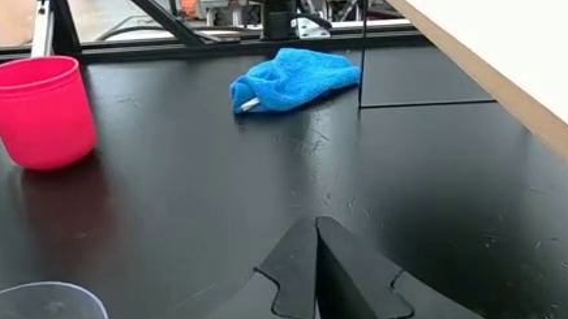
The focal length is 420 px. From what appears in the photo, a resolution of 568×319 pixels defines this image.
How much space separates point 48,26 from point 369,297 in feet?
2.435

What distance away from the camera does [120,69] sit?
0.658m

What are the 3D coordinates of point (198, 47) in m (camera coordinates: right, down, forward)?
(-0.142, -0.186, 0.697)

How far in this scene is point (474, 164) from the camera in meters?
0.381

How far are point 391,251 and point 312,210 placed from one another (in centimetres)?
7.1

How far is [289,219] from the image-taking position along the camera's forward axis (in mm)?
326

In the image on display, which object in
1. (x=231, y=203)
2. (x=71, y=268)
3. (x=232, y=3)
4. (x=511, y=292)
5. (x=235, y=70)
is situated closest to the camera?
(x=511, y=292)

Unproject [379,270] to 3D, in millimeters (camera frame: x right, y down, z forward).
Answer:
(16, 19, 73)

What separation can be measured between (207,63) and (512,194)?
48.2 centimetres

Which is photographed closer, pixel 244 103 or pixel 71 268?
pixel 71 268

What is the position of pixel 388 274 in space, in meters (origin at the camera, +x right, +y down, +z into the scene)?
(0.018, 0.019, 0.072)

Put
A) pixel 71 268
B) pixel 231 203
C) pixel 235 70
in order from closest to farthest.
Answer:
pixel 71 268
pixel 231 203
pixel 235 70

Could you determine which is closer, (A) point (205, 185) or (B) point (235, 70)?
(A) point (205, 185)

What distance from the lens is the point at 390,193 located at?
350 millimetres

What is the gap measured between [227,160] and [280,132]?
0.074 meters

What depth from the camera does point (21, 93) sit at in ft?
1.153

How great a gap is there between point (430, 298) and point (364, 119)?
0.415 meters

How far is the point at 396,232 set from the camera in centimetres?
30.9

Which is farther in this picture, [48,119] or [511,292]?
[48,119]

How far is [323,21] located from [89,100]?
38.8cm

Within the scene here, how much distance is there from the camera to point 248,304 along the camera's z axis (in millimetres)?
63

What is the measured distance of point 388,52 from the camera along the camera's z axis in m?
0.661

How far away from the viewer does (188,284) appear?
0.274 m
